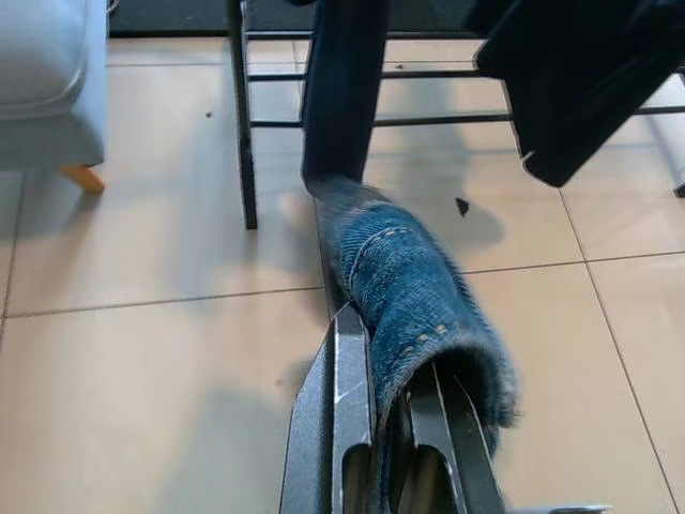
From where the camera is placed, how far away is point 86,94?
608mm

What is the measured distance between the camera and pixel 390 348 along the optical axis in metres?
0.077

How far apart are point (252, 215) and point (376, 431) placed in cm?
79.6

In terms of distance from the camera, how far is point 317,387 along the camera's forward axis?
0.074 metres

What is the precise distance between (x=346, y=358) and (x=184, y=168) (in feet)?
2.971

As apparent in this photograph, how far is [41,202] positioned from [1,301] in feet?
0.617

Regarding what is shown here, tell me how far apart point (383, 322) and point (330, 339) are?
0.011 metres

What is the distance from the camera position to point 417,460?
66 millimetres

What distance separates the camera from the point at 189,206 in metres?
0.873

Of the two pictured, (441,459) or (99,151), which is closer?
(441,459)

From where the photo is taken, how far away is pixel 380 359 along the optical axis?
7.7 cm

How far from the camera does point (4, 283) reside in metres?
0.772

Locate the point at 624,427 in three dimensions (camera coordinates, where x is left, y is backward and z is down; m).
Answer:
(-0.498, -0.777, 0.308)

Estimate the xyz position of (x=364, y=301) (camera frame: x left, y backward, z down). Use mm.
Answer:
(-4, -98, 10)

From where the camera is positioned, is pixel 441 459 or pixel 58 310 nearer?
pixel 441 459

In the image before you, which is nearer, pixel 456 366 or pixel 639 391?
pixel 456 366

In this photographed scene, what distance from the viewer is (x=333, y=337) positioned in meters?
0.084

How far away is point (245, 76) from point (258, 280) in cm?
36.6

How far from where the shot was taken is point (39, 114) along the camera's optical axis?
564mm

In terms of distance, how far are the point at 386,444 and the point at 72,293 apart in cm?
85.6

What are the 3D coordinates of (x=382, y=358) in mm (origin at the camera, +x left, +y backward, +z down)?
(-6, -77, 18)
